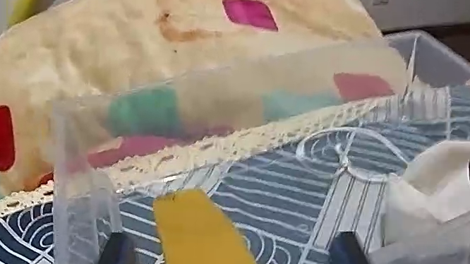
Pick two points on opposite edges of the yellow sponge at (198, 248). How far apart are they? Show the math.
Physical size ≈ 4.0 cm
Endpoints: (165, 263), (239, 230)
Apparent size = √((239 - 165)² + (263 - 230)²) = 81 px
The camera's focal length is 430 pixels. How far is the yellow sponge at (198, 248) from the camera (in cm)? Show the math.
Depth = focal length · physical size / apparent size = 430 · 4.0 / 81 = 21.2 cm
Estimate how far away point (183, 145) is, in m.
0.287
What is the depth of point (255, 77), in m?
0.273
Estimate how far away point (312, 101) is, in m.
0.306
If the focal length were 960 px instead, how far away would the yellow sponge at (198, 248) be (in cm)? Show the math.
Depth = focal length · physical size / apparent size = 960 · 4.0 / 81 = 47.4 cm
